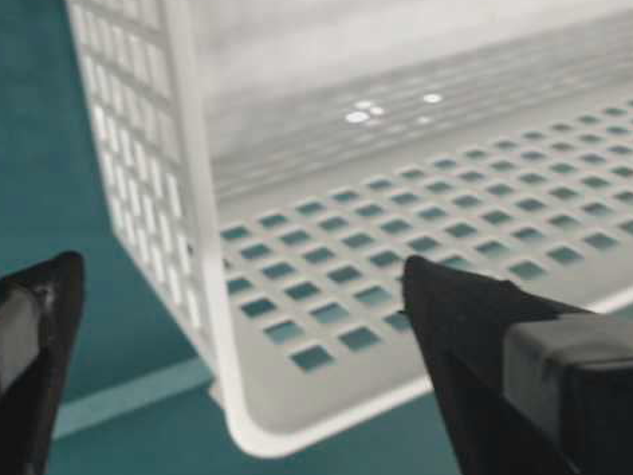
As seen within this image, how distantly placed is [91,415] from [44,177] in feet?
0.31

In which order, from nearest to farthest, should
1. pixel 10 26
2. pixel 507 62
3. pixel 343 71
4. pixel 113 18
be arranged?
pixel 113 18
pixel 10 26
pixel 343 71
pixel 507 62

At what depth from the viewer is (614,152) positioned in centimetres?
34.4

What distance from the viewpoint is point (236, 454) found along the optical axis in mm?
360

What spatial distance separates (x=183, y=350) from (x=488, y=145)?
14.7 centimetres

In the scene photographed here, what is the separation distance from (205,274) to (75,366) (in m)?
0.15

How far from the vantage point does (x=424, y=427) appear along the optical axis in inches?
16.09

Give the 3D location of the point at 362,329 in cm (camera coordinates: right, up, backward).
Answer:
(1.3, -2.7, -24.8)

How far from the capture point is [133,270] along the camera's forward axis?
0.31 metres

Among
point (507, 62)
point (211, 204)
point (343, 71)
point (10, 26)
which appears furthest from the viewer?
point (507, 62)

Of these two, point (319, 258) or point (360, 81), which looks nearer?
point (319, 258)

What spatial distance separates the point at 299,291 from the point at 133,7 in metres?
0.11

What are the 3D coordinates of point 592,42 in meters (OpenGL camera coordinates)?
(0.121, 0.086, -0.382)

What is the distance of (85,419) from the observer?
12.52 inches

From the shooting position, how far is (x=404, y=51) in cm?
33.2

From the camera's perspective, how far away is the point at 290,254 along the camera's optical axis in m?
0.28

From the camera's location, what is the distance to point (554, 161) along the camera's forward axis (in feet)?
1.09

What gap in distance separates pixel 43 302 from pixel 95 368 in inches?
7.20

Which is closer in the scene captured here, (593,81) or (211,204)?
(211,204)

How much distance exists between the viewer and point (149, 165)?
0.716 ft

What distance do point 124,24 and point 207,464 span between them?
8.24 inches

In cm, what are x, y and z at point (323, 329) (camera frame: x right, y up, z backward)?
(0.2, -2.6, -24.2)

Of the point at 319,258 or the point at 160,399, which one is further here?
the point at 160,399
